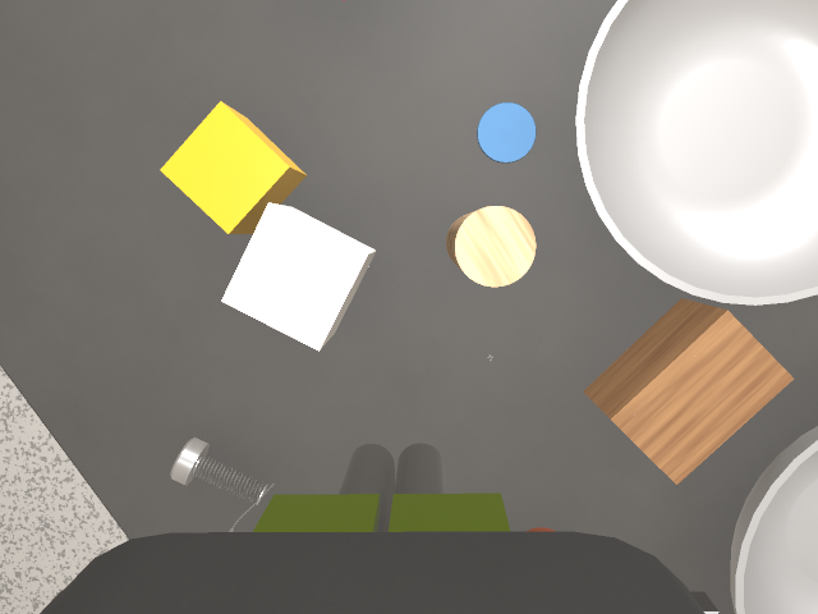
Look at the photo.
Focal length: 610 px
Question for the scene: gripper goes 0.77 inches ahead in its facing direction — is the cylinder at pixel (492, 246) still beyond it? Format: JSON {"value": true}
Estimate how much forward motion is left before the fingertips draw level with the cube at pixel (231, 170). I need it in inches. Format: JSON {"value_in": 3.0}
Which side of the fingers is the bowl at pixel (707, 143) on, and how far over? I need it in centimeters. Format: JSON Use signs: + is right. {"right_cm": 11.9}
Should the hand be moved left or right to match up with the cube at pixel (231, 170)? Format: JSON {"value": "left"}
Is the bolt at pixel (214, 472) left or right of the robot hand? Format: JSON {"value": "left"}
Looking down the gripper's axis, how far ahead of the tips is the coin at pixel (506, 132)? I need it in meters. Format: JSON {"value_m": 0.109}
